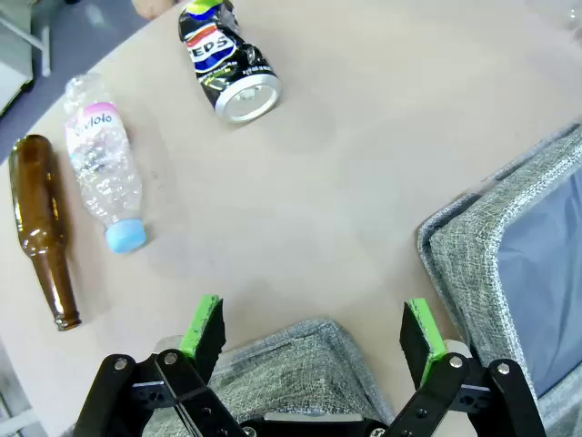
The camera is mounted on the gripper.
1. Let me know the depth of the spot at pixel (425,28). (Unit: centimetres) Roughly is fine.
25
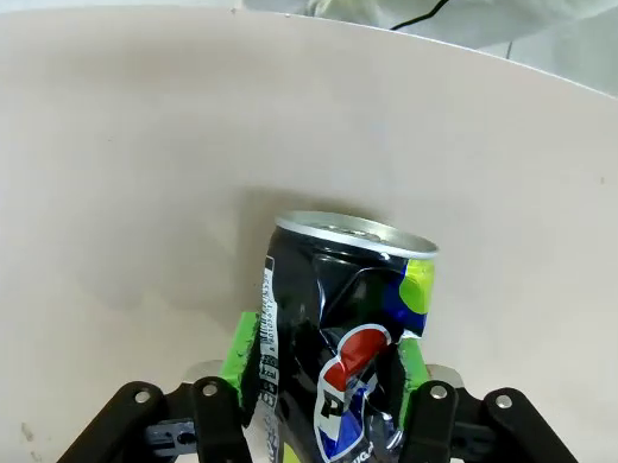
2. Let me know the depth of the black can at (347,347). (Unit: centimetres) Roughly is fine.
13
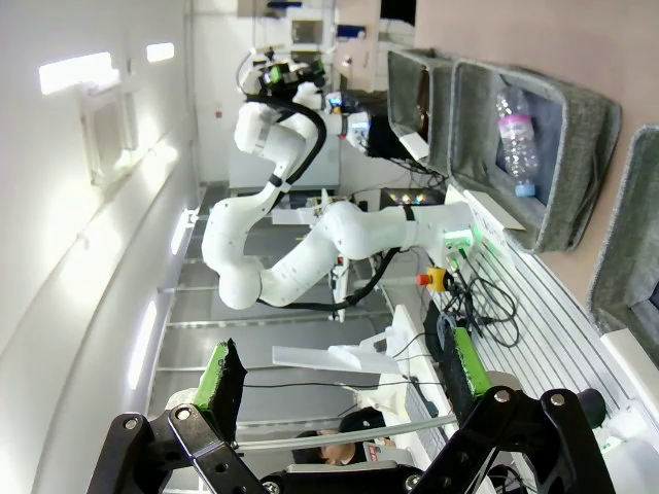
3. Let me know the depth of the PLASTIC basket at (577,135). (Unit: centimetres) Roughly is fine.
34
